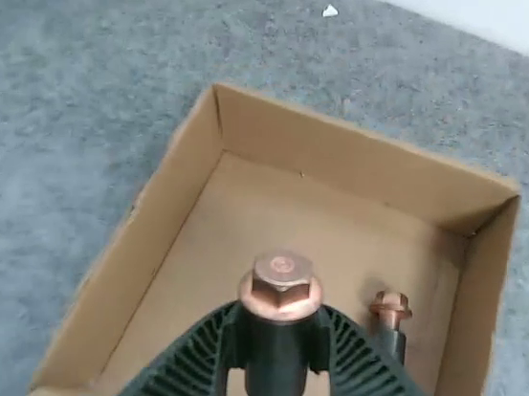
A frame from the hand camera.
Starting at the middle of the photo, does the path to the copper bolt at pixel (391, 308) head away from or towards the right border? Towards.
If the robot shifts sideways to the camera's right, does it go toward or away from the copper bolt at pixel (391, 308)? Toward.
